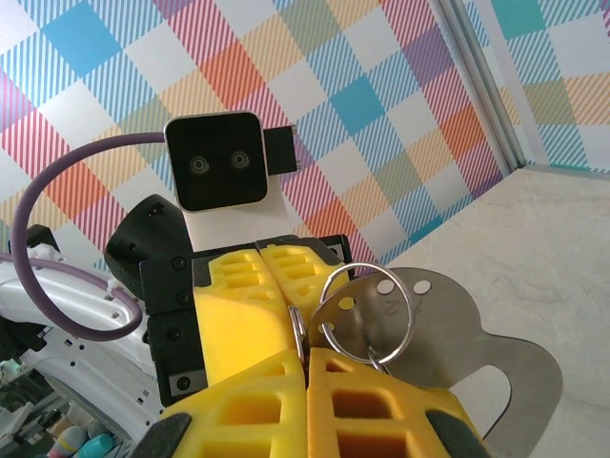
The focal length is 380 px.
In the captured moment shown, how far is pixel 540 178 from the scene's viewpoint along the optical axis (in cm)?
71.5

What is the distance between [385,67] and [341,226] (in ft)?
1.077

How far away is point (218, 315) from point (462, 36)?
81.3cm

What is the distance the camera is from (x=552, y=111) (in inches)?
26.58

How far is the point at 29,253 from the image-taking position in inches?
14.29

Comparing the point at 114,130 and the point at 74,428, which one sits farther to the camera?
the point at 74,428

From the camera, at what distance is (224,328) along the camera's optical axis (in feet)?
0.342

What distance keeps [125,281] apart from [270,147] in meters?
0.154

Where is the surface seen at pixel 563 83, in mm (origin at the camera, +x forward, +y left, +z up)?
(622, -441, 246)

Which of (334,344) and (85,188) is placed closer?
(334,344)

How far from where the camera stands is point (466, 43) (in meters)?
0.730

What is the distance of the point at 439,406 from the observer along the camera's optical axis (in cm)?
6.4

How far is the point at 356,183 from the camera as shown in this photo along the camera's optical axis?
0.780m

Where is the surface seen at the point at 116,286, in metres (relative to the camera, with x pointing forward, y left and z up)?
(0.322, 0.159, -0.049)

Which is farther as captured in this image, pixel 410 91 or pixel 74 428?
pixel 74 428

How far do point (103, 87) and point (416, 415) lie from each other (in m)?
0.734

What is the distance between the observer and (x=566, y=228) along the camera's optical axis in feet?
1.889

